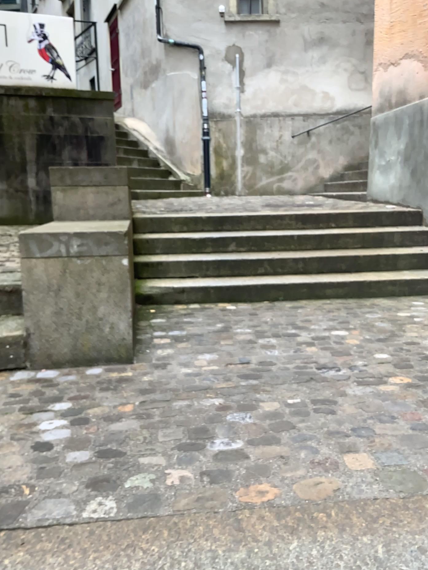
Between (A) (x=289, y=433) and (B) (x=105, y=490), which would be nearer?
(B) (x=105, y=490)

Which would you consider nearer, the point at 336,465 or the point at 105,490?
the point at 105,490

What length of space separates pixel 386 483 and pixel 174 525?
62 cm

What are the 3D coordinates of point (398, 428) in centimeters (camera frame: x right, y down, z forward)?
(65, 51, 175)

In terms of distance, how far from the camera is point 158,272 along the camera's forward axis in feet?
12.9

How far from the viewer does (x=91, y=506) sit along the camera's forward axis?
135 centimetres

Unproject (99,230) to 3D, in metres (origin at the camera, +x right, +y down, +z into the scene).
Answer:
(-0.54, -0.25, 2.33)

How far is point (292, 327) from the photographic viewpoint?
9.99ft

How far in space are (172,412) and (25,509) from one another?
667 mm

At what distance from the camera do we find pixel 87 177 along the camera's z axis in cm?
323

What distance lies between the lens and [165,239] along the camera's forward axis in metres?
4.27

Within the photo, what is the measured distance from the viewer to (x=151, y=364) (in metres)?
2.44

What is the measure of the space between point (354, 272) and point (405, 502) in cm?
286

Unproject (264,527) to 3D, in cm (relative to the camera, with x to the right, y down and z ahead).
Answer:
(13, 61, 126)

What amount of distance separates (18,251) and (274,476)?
61.9 inches

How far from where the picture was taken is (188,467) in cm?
152

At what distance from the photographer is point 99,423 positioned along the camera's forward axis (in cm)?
181

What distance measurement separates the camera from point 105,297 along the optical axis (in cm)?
239

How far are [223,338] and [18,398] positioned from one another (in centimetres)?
118

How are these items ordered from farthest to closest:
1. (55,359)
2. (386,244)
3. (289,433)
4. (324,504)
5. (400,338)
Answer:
(386,244)
(400,338)
(55,359)
(289,433)
(324,504)

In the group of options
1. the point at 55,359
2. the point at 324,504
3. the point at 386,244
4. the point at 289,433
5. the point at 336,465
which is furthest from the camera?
the point at 386,244

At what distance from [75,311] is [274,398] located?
1.03m

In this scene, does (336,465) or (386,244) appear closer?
(336,465)
